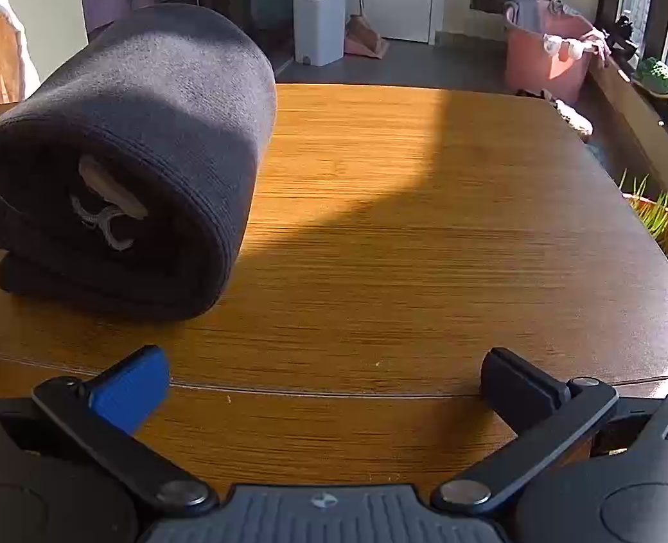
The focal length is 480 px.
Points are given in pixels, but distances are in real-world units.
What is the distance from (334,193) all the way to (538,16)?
2.065 meters

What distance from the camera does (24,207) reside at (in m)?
0.153

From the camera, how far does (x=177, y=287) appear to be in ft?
0.531

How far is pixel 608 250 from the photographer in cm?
20.7

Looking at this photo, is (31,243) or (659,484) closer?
(659,484)

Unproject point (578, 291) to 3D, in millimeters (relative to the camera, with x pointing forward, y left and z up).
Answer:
(187, -105, -10)

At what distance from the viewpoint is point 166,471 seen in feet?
0.204

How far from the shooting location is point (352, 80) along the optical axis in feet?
5.907

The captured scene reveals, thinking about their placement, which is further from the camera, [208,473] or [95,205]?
[95,205]

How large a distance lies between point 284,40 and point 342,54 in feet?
0.921

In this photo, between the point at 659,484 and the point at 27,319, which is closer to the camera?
the point at 659,484

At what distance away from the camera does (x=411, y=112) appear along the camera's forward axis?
30.9 cm

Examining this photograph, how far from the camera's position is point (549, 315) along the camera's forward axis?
0.581 ft

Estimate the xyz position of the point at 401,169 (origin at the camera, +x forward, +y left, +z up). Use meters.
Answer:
(0.255, -0.037, 0.055)

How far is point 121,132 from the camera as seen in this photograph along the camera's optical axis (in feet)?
0.418

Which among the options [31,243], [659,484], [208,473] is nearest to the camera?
[659,484]

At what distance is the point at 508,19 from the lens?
5.421ft

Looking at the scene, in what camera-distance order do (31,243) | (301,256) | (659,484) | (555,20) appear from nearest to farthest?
1. (659,484)
2. (31,243)
3. (301,256)
4. (555,20)

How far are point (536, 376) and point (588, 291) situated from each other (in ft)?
0.343

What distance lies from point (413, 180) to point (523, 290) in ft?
0.295

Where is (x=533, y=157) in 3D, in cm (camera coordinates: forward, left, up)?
(27.1, -12.3, 6.8)

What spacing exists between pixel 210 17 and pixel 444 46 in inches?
90.12

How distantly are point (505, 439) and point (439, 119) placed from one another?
22.8 centimetres
